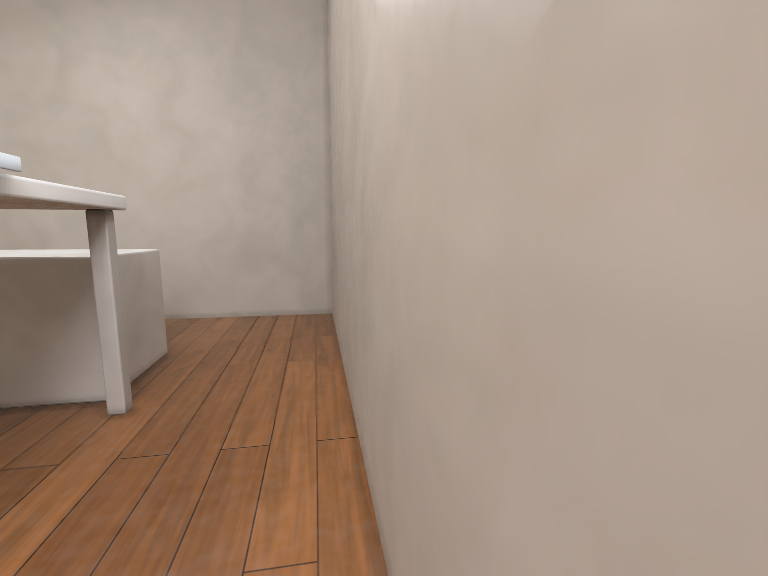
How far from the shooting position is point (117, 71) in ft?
8.27

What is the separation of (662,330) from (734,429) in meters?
0.04

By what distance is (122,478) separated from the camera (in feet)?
3.27

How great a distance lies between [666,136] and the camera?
131mm

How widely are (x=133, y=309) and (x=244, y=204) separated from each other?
1.33 metres

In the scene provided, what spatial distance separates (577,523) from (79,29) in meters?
3.54

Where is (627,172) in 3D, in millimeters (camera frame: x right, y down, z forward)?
(94, -45, 148)

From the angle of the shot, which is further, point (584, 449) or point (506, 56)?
point (506, 56)

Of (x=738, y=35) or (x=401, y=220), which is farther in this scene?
(x=401, y=220)

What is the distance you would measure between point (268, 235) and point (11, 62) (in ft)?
6.14

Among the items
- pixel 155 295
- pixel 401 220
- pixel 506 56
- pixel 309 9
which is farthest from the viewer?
pixel 309 9

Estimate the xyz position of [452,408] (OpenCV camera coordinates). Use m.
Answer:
(0.063, 0.110, 0.348)

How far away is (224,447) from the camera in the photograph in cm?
114.1

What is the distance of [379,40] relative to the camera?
2.208ft

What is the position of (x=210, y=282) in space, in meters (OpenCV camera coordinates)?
(-1.280, -0.041, 2.815)

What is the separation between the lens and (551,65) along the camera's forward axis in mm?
193

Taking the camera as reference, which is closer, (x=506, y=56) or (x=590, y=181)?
(x=590, y=181)

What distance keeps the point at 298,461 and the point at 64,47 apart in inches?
120.21

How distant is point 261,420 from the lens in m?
1.30

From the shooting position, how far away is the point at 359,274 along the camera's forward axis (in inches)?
42.07

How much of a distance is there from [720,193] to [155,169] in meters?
3.14

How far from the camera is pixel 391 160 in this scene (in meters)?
0.59

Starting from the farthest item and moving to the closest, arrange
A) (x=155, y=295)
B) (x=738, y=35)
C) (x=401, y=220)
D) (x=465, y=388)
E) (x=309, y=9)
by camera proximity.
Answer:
(x=309, y=9) > (x=155, y=295) > (x=401, y=220) > (x=465, y=388) > (x=738, y=35)
